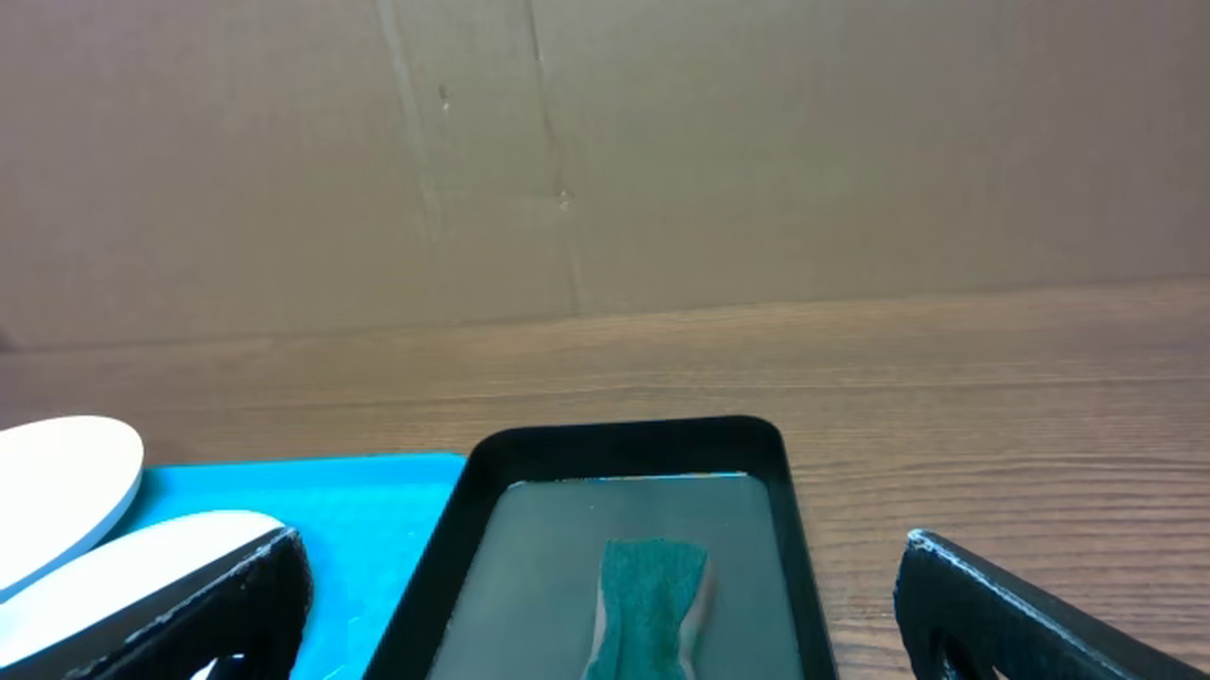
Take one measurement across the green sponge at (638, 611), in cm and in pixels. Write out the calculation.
Actual span ≈ 4.7 cm
Edge pixels: (599, 605), (701, 621)
Span in pixels = sqrt((701 - 599)^2 + (621 - 605)^2) = 103 px
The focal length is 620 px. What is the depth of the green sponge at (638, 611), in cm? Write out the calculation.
Depth = focal length * actual span / span in pixels = 620 * 4.7 / 103 = 28.3 cm
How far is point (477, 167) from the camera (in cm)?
61.1
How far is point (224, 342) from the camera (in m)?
0.745
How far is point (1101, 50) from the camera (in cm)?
48.8
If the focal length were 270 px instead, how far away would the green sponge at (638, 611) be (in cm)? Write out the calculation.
Depth = focal length * actual span / span in pixels = 270 * 4.7 / 103 = 12.3 cm
